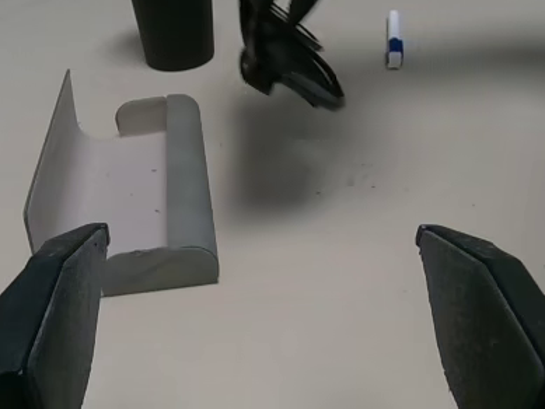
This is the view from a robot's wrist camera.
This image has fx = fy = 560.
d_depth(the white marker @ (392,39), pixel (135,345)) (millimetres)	221
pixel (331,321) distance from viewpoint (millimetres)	243
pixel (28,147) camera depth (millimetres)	371
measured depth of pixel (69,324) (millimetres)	93
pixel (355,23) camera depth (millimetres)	521
